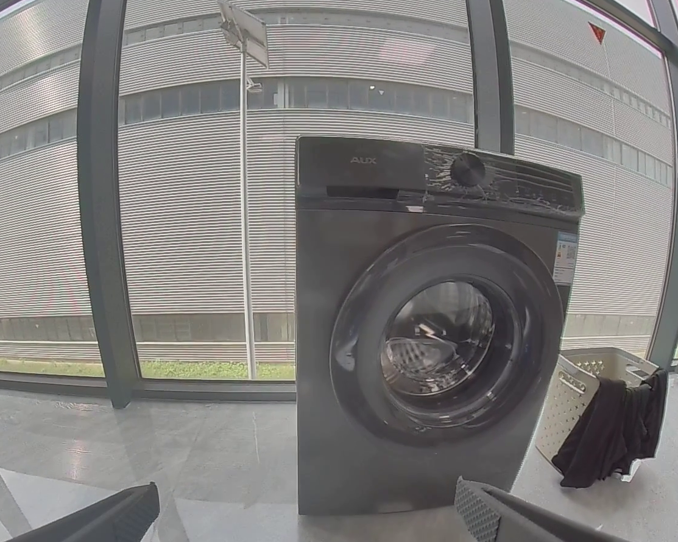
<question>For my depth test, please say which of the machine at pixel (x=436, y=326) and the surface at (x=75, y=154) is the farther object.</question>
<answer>the surface at (x=75, y=154)</answer>
